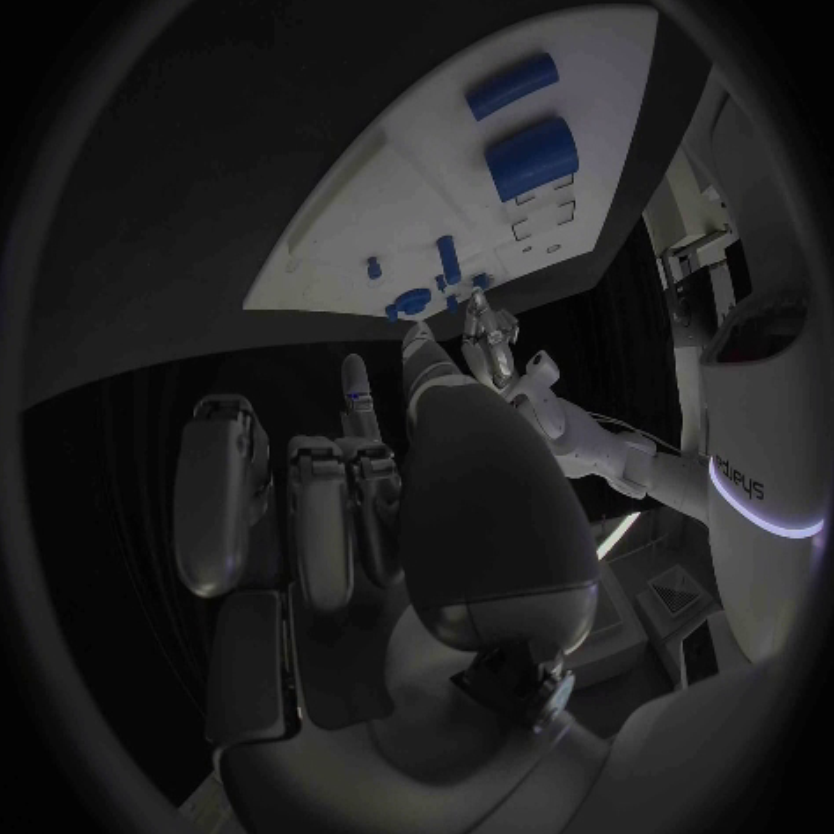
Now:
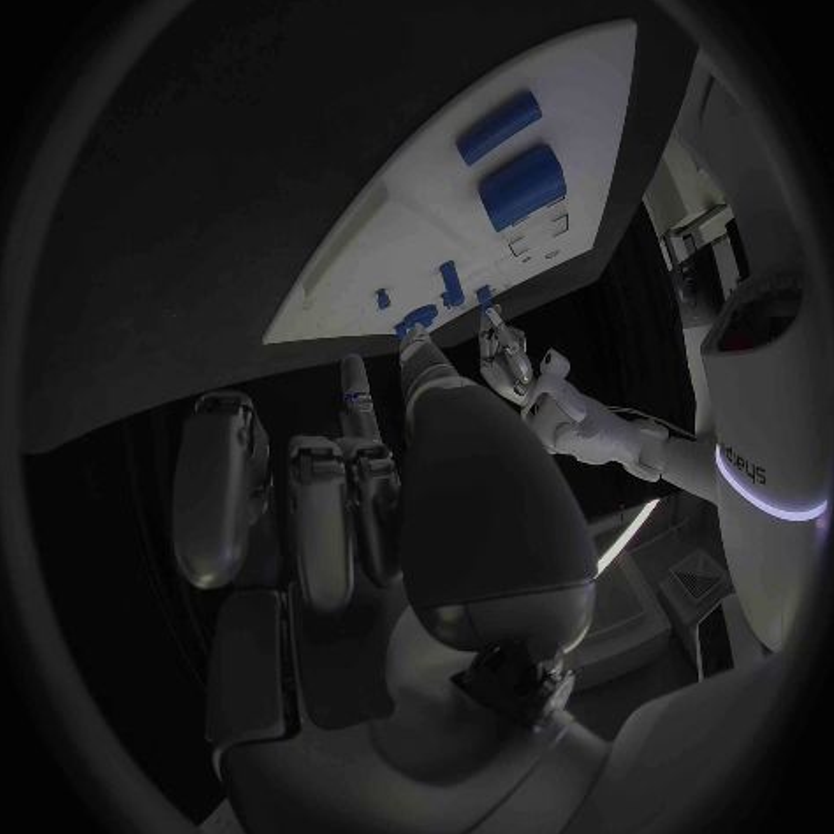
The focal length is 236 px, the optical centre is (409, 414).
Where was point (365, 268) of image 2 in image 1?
[356, 227]
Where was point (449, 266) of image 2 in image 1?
[447, 241]
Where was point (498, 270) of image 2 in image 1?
[498, 257]
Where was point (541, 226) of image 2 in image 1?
[546, 209]
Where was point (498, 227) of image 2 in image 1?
[504, 197]
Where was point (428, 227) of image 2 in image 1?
[428, 188]
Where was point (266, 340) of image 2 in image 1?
[246, 305]
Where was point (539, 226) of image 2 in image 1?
[544, 209]
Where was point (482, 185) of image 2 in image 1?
[490, 151]
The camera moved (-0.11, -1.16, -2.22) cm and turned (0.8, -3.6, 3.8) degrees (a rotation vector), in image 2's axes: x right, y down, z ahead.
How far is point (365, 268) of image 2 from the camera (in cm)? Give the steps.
Same point in image 1: (356, 227)
Lens distortion: too large to triangulate
Estimated depth ≈ 18.6 cm
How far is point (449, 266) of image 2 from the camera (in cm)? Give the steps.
Same point in image 1: (447, 241)
Lens distortion: too large to triangulate
Estimated depth ≈ 22.5 cm
